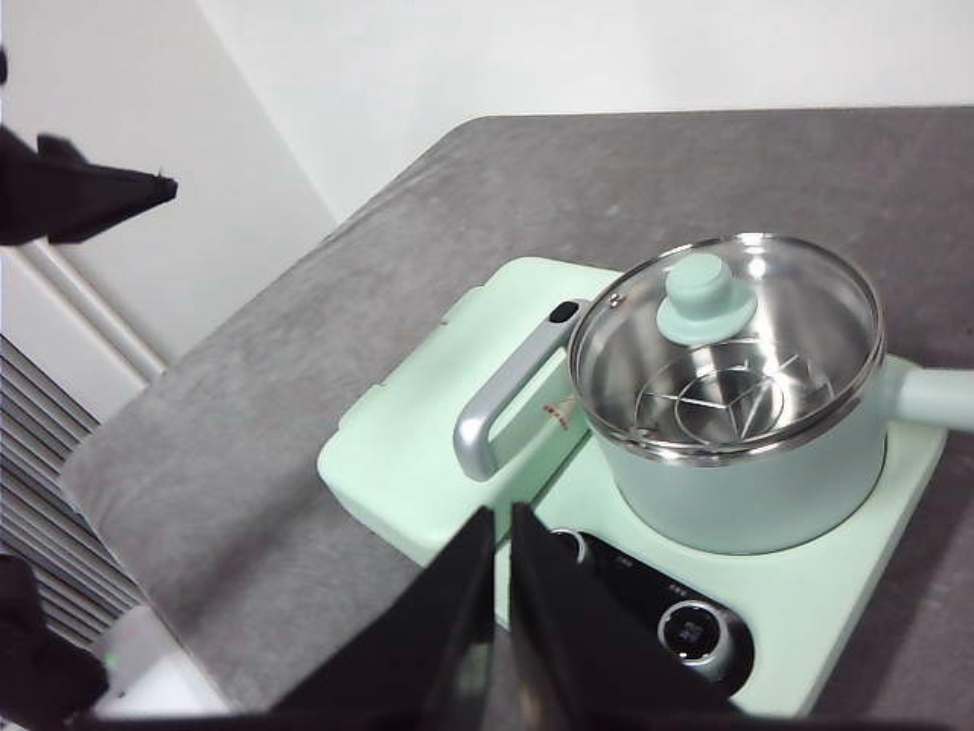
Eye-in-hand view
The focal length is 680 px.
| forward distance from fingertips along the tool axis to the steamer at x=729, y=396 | 22.8 centimeters. |
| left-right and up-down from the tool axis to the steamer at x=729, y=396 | Right 12.1 centimeters, then down 7.6 centimeters. |
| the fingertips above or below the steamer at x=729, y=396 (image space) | Below. |
